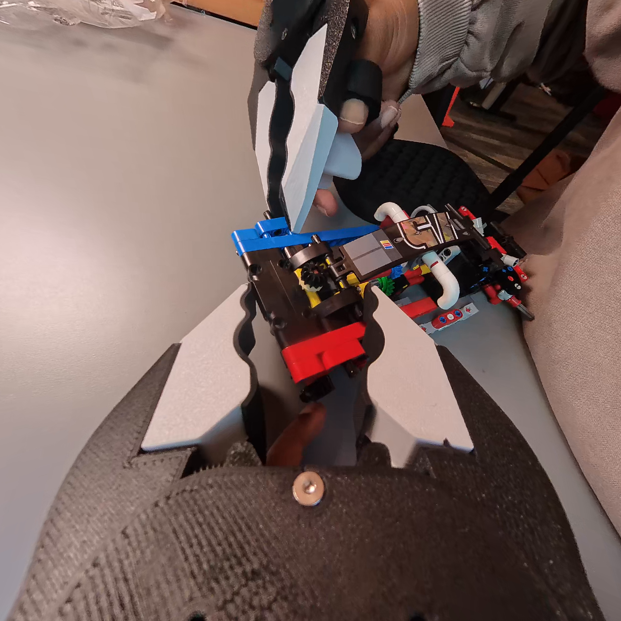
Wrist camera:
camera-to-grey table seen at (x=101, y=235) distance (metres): 0.176
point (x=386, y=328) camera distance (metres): 0.100
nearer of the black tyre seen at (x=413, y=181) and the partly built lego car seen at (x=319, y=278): partly built lego car
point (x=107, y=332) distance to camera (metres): 0.148
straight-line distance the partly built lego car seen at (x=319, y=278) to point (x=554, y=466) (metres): 0.201
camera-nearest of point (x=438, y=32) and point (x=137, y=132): point (x=438, y=32)
